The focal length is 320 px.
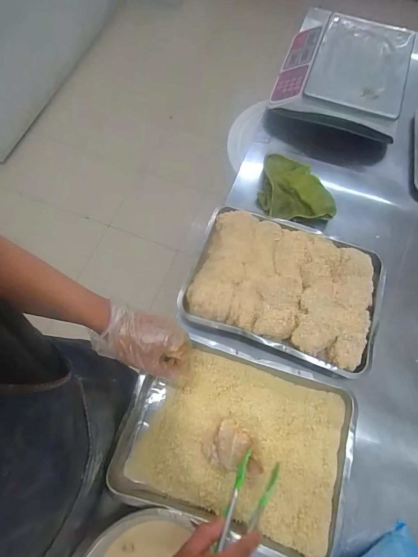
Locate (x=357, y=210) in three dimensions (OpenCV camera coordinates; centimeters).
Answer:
(36.1, -16.5, 78.0)

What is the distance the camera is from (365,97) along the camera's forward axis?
0.78m

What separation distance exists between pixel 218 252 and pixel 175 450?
0.37m

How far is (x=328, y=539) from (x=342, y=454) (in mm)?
124

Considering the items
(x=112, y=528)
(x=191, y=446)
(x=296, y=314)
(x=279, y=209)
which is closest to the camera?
(x=112, y=528)

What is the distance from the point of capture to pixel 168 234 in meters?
1.69

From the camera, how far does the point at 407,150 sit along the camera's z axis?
2.814ft

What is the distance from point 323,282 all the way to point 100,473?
50.8 cm

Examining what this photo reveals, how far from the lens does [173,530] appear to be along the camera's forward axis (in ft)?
1.64

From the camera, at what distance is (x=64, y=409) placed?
32.7 centimetres

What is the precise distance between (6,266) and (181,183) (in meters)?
1.43

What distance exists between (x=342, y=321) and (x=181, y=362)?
316 mm

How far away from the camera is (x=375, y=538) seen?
528 mm

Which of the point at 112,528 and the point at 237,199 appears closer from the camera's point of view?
the point at 112,528

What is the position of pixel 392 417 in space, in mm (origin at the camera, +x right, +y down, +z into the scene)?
(344, 260, 601)

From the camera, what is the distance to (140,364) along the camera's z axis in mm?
497

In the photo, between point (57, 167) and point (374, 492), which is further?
point (57, 167)

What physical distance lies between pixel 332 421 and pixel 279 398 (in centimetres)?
9.8

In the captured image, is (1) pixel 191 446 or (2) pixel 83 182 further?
(2) pixel 83 182

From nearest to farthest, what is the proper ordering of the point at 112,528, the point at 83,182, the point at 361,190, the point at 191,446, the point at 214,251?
1. the point at 112,528
2. the point at 191,446
3. the point at 214,251
4. the point at 361,190
5. the point at 83,182

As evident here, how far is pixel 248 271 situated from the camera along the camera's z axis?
2.092 feet

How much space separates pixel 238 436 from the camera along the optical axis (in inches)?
22.15

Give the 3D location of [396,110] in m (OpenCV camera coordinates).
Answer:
(0.442, -0.396, 0.757)
